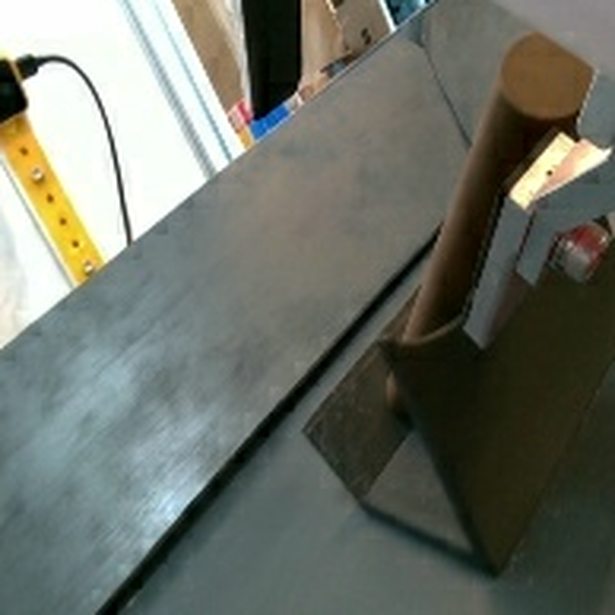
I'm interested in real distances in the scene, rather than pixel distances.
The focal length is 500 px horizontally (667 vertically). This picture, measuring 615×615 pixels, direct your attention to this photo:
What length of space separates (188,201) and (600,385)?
1.278ft

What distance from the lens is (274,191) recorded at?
0.488 metres

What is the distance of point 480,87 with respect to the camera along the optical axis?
0.501 m

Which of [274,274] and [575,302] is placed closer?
[575,302]

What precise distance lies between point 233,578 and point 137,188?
390mm

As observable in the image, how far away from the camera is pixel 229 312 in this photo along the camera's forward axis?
421 millimetres

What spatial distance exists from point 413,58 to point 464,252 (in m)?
0.483

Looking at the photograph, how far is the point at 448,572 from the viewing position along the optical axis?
0.181m

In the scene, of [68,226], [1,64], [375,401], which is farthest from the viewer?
[68,226]

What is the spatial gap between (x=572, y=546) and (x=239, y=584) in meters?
0.168

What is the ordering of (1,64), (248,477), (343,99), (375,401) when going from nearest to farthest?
1. (375,401)
2. (248,477)
3. (1,64)
4. (343,99)

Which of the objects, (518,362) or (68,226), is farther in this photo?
(68,226)

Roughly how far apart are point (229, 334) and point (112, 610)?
16.6cm

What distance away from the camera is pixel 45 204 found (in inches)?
19.26

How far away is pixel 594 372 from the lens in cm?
19.6

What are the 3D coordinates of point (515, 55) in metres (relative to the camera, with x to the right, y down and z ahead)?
(0.057, -0.052, 0.131)

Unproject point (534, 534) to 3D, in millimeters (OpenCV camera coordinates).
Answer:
(79, 59, 169)

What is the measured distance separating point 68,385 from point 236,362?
5.15 inches

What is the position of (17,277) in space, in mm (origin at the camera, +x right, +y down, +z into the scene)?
(-290, -23, 510)

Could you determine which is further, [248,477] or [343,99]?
[343,99]

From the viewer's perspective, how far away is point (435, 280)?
0.181 metres

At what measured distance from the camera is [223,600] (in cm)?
26.0

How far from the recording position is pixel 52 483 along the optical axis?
35.9cm
